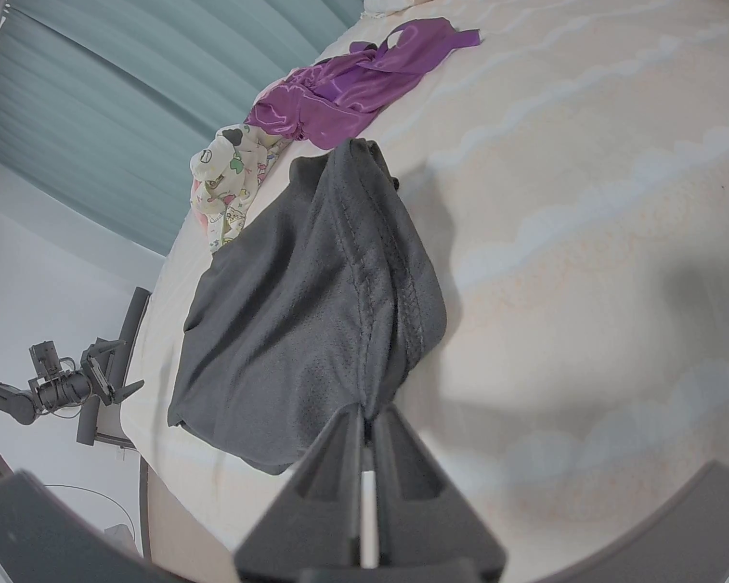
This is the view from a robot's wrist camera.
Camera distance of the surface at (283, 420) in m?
It's about 0.126 m away.
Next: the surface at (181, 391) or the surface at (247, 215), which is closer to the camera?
The nearer one is the surface at (181, 391).
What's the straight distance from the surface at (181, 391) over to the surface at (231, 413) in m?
The distance is about 0.115 m.
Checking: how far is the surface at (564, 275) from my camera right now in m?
0.078 m.
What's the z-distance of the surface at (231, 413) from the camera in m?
It's roughly 0.156 m from the lens.
